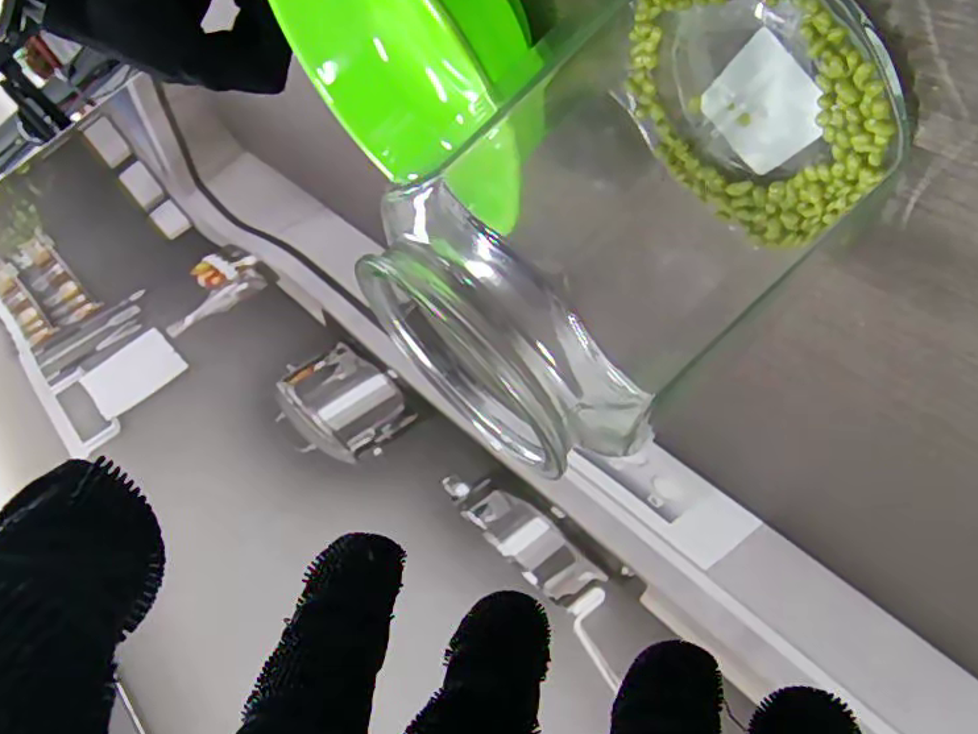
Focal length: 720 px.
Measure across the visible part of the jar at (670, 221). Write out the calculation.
True size: about 9.2 cm
Edge pixels: (530, 82), (754, 305)
Size in pixels = sqrt((754 - 530)^2 + (305 - 82)^2) = 316 px
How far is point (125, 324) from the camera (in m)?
0.83
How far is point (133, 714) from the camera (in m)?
0.57
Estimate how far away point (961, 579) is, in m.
0.36
